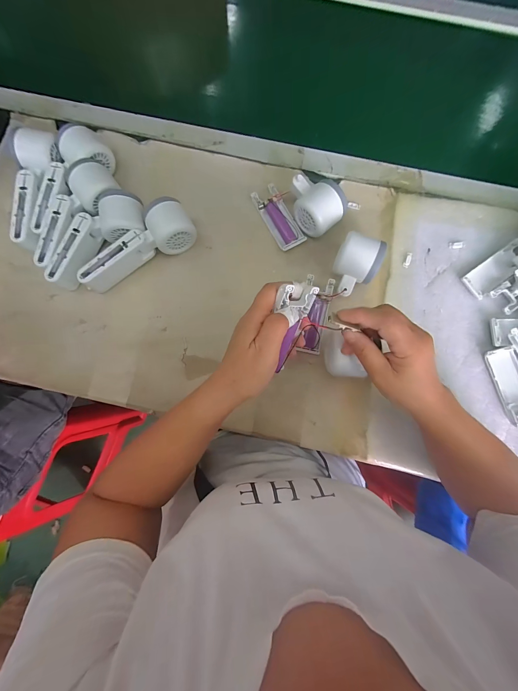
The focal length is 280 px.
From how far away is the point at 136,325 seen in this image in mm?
394

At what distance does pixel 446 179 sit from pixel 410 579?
1.738 ft

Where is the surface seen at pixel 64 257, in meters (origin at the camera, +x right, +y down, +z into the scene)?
(-0.263, -0.118, 0.373)

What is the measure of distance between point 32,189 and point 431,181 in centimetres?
60.4

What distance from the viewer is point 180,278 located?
40.5 cm

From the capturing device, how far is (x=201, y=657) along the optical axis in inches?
6.11

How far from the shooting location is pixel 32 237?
0.375 metres

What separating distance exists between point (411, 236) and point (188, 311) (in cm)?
34.3

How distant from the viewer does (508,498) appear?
27.6 cm

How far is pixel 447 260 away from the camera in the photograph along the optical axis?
16.01 inches

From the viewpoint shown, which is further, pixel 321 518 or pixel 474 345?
pixel 474 345

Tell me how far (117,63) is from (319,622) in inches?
48.73

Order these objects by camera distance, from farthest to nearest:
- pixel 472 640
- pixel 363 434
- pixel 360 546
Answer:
1. pixel 363 434
2. pixel 360 546
3. pixel 472 640

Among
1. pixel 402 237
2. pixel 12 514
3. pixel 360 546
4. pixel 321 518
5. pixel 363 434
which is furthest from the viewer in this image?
pixel 12 514

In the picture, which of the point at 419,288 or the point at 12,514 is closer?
the point at 419,288

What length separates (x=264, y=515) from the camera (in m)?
0.232

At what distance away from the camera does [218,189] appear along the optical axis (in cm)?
42.6

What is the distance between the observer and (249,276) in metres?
0.407

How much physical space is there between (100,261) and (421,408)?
1.387ft

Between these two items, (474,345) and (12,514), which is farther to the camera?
(12,514)

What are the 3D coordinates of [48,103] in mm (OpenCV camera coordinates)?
(-335, -385, 440)

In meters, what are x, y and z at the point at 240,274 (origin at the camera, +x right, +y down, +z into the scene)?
(-0.027, -0.104, 0.407)

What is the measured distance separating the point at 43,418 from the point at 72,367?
246 millimetres
